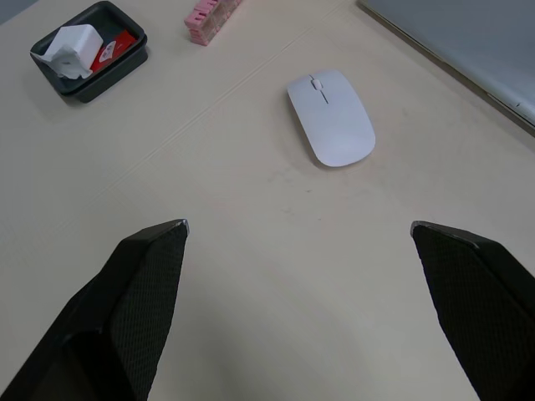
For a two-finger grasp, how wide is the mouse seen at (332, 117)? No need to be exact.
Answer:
6 cm.
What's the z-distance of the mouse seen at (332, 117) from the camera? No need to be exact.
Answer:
29 cm.
